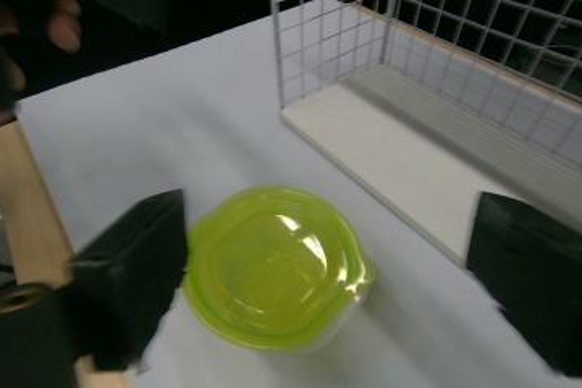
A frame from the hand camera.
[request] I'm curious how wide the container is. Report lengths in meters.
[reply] 0.101 m
